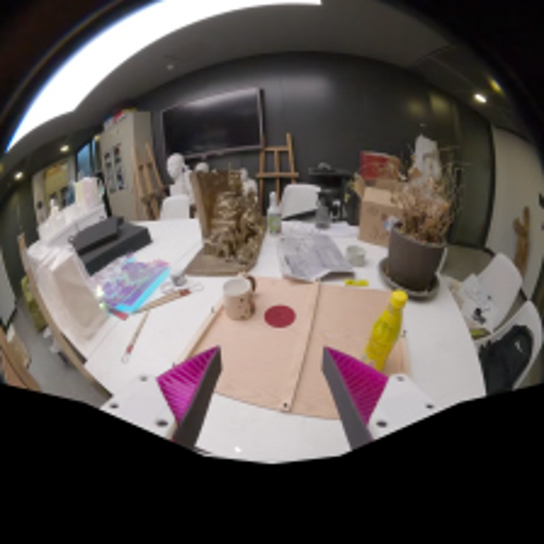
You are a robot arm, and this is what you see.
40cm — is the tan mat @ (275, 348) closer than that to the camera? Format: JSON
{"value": false}

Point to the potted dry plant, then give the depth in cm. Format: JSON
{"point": [418, 244], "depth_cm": 54}

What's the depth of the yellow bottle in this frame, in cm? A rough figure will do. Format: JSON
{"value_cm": 34}

